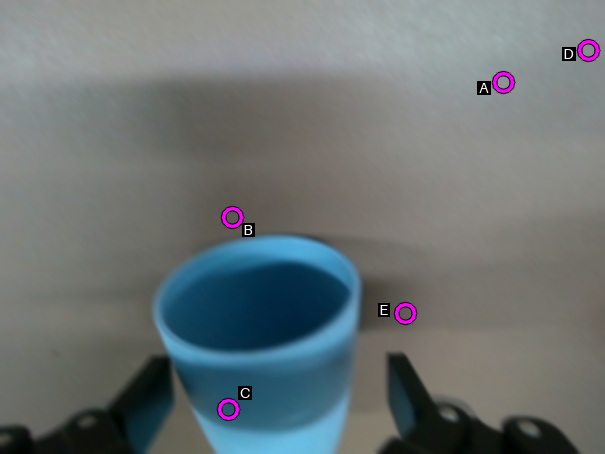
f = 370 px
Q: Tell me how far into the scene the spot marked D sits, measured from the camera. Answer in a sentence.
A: The spot marked D lies at roughly 0.141 m from the camera.
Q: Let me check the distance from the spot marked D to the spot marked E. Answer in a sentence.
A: The vector from the spot marked D to the spot marked E has a length of 0.137 m.
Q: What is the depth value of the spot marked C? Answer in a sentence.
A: The camera depth at the spot marked C is 0.131 m.
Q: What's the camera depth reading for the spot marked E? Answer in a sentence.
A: Relative to the camera, the spot marked E sits at a depth of 0.192 m.
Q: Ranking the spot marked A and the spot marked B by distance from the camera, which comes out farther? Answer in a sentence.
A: Of the spot marked A and the spot marked B, the more remote from the camera is the spot marked B.
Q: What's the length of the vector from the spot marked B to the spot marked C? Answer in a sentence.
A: The Euclidean distance from the spot marked B to the spot marked C measures 0.085 m.
